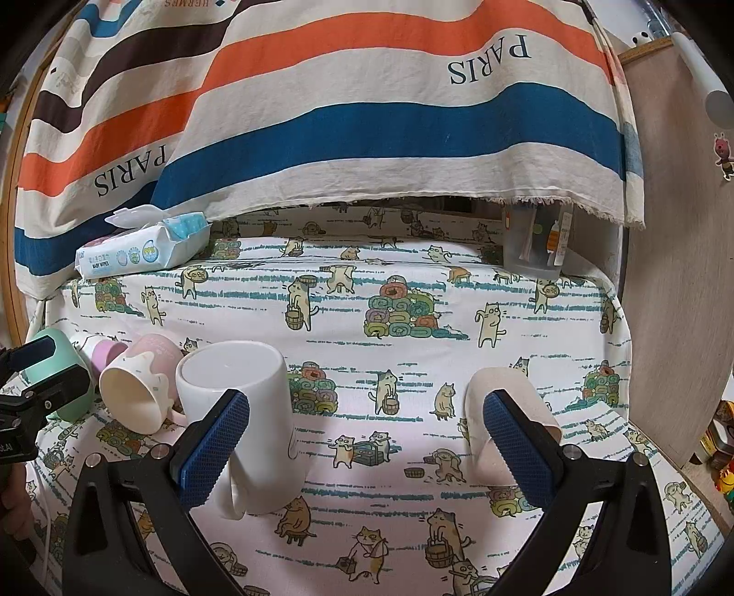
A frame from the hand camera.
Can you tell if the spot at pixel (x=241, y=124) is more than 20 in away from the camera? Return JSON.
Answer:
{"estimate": false}
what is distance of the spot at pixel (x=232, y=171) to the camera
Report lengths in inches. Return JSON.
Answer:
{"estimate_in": 12.0}
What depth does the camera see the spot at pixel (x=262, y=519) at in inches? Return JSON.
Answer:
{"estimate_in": 6.0}
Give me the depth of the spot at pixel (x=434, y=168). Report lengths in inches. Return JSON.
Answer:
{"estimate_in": 11.0}
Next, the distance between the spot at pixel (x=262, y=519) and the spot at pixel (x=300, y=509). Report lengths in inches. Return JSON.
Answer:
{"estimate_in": 1.2}
